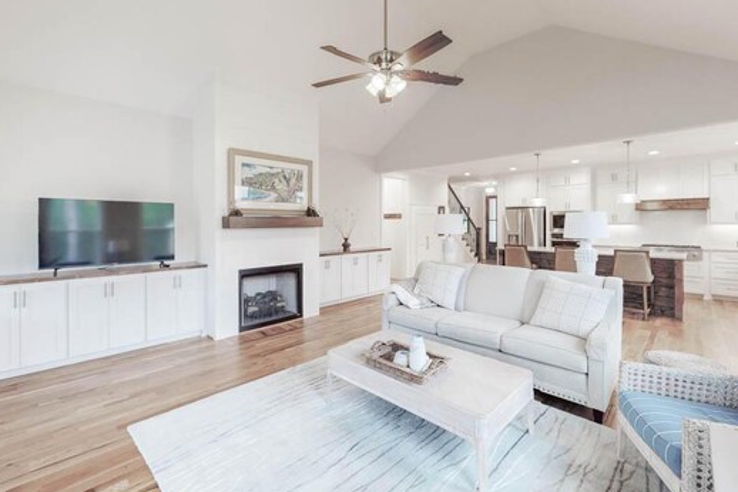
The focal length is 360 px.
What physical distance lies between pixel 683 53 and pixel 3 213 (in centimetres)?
740

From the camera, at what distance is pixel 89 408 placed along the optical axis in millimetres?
2838

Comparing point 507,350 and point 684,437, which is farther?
point 507,350

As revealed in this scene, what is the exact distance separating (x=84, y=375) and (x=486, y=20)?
608 centimetres

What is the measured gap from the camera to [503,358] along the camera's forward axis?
9.89 feet

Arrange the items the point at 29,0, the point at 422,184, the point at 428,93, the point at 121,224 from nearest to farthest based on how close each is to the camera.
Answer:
the point at 29,0 < the point at 121,224 < the point at 428,93 < the point at 422,184

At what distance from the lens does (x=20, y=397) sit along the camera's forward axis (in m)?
3.00

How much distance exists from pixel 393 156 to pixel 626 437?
5795mm

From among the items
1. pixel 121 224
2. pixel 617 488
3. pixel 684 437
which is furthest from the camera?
pixel 121 224

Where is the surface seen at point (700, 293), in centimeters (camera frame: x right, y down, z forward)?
(580, 79, 636)

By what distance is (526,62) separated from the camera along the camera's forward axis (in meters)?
5.13

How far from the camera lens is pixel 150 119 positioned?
442 centimetres

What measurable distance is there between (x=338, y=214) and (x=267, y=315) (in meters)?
2.47

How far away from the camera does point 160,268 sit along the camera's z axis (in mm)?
4113

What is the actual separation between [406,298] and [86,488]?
2.77 m

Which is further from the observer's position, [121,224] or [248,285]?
[248,285]

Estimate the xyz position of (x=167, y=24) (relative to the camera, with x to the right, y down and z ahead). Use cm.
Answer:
(-203, -224, 350)

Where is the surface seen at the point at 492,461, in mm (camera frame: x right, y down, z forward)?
(714, 1232, 2174)

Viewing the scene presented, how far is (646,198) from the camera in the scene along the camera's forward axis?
694 cm

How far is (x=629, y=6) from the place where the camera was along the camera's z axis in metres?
3.26

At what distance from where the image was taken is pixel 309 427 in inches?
100

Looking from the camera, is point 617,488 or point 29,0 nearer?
point 617,488

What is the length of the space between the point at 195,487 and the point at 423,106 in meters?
6.27
